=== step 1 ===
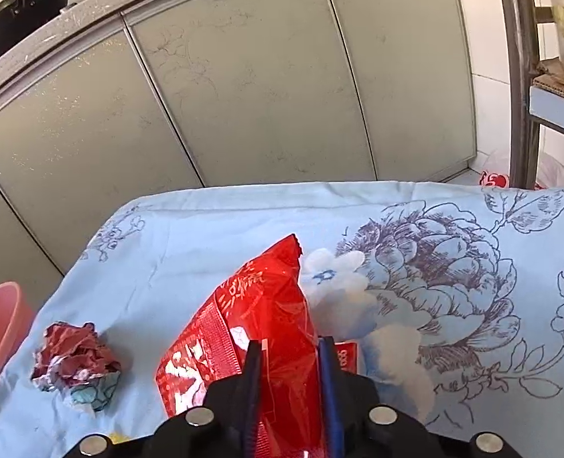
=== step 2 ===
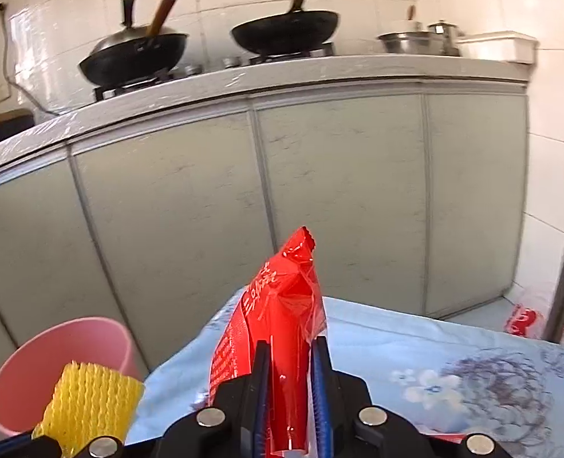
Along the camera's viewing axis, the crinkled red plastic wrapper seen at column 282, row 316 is 12 centimeters out.
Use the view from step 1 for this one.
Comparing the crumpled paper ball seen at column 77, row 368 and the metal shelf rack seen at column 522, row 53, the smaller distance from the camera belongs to the crumpled paper ball.
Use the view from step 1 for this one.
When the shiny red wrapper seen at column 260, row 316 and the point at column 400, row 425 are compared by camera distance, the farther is the shiny red wrapper seen at column 260, row 316.
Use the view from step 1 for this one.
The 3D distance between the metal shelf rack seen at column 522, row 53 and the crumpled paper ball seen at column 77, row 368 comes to 48 centimeters.
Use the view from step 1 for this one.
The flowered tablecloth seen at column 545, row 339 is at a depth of 13 centimeters.
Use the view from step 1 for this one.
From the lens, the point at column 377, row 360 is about 16 centimeters away.
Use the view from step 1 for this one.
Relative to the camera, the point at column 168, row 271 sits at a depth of 27 centimeters.
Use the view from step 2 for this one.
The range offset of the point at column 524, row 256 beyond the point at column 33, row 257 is 26 centimeters.
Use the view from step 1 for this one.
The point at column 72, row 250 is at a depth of 69 centimeters.
